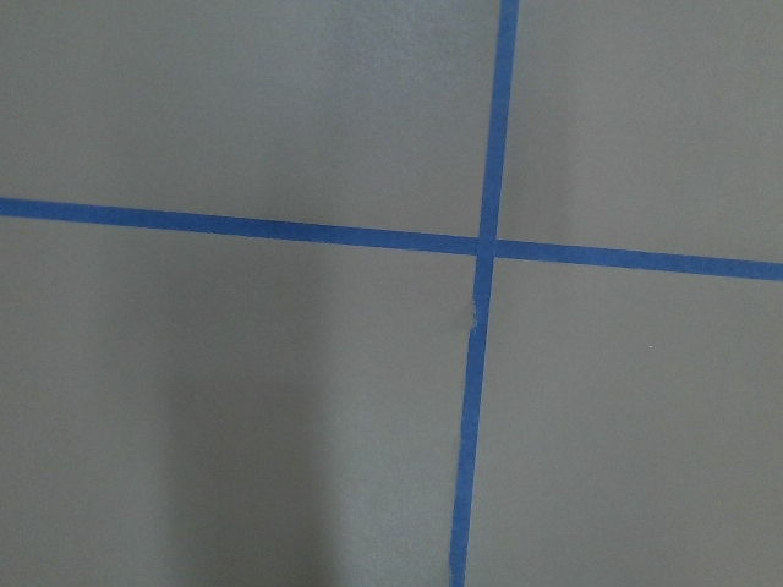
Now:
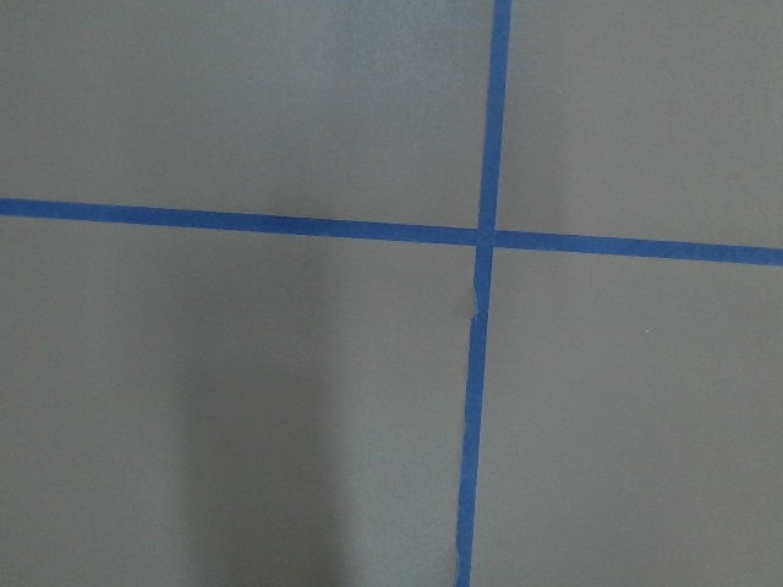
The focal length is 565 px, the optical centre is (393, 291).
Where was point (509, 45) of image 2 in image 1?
[515, 46]
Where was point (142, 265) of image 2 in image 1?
[128, 269]
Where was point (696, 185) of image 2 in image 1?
[704, 196]
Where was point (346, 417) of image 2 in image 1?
[339, 429]
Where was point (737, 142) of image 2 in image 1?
[747, 153]
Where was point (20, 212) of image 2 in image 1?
out of view
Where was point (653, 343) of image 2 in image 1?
[655, 358]
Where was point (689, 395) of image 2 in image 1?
[689, 412]
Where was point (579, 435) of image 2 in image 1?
[576, 451]
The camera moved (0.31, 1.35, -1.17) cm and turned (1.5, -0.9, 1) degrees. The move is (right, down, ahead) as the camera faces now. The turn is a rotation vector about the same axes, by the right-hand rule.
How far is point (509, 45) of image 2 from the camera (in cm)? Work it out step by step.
In image 1: (515, 46)
Lens distortion: small
Corrected for the turn = (515, 46) rotated by (-1.5, 0.9, -1) degrees = (519, 60)
Disparity in y = 60 - 45 = 15 px
Pixels from centre = 60 - 291 = -231 px
Depth = (focal length × move down - pixels from centre × move ahead) / disparity = (565 × 1.35 - (-231) × (-1.17)) / 15 = (762.75 - 270.27) / 15 = 492.48 / 15 = 32.8 cm
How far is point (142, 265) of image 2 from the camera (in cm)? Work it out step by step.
In image 1: (128, 269)
Lens distortion: small
Corrected for the turn = (128, 269) rotated by (-1.5, 0.9, -1) degrees = (139, 288)
Disparity in y = 288 - 265 = 23 px
Pixels from centre = 288 - 291 = -3 px
Depth = (focal length × move down - pixels from centre × move ahead) / disparity = (565 × 1.35 - (-3) × (-1.17)) / 23 = (762.75 - 3.51) / 23 = 759.24 / 23 = 33.0 cm
